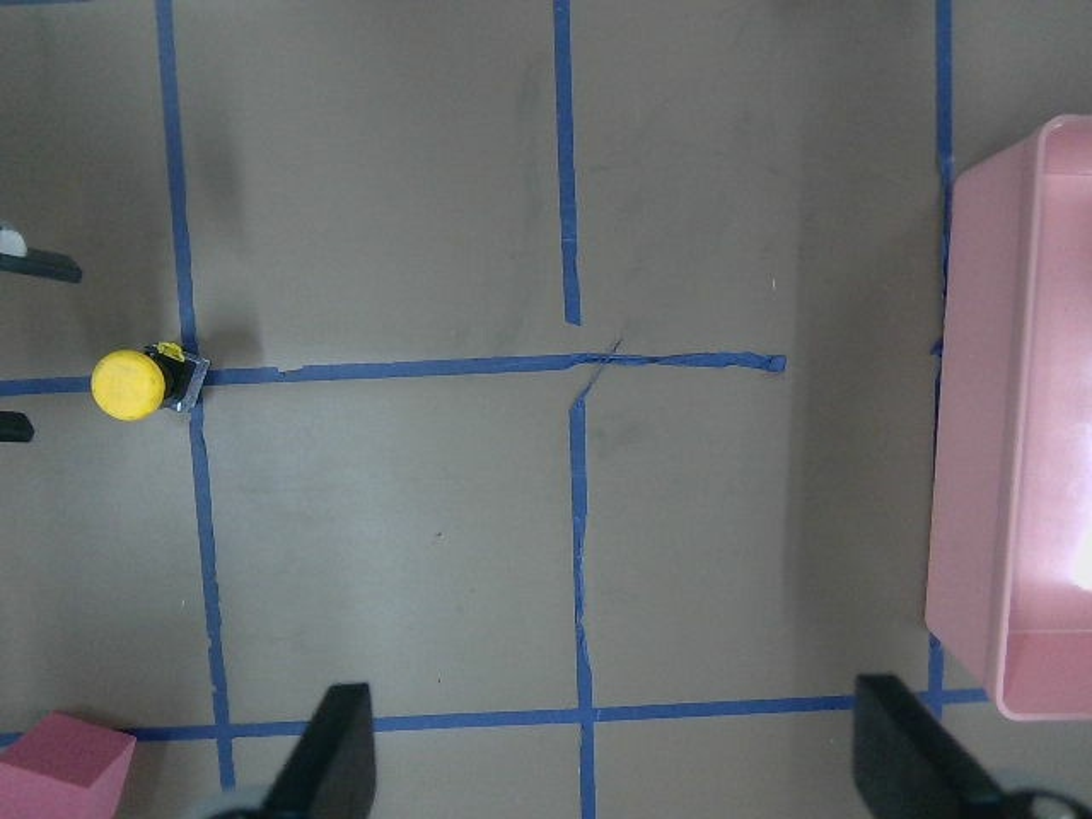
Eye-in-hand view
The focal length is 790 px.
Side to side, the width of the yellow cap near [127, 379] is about 3.8 cm.
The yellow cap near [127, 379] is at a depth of 42.5 cm.
